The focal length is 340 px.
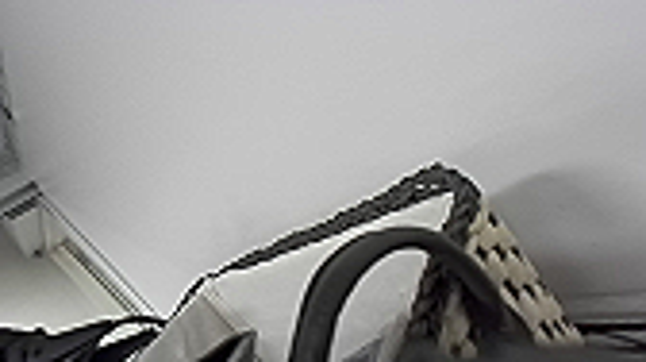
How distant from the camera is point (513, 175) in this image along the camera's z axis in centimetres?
24.1

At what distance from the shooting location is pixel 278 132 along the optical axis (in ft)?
1.162

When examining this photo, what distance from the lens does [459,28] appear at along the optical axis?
216 millimetres

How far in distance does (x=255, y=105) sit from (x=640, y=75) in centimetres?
29.6

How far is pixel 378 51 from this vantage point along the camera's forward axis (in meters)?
0.256

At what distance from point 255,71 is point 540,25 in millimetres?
237

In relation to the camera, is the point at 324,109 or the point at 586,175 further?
the point at 324,109

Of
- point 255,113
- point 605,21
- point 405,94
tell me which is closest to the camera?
point 605,21

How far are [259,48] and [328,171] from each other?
0.444 ft

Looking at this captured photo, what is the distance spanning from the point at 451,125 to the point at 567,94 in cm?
7.1

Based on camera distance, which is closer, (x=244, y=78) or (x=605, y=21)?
(x=605, y=21)

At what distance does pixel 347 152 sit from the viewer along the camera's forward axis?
0.314m

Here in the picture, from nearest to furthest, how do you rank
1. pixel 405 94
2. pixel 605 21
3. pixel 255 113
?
pixel 605 21 < pixel 405 94 < pixel 255 113

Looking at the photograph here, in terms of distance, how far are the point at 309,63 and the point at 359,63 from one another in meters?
0.050

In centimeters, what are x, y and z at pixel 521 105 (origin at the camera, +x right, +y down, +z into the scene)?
(13.5, -5.1, 21.8)

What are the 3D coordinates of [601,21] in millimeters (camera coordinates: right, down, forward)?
(151, -85, 174)

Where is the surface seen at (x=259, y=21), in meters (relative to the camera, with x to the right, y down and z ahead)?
(-0.049, -0.149, 0.306)

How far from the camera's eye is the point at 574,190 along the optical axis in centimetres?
22.5

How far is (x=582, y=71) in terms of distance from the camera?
190 mm

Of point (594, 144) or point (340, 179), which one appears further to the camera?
point (340, 179)

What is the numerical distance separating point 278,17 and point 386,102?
0.121 m

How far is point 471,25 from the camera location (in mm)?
211

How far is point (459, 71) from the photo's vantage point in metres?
0.229
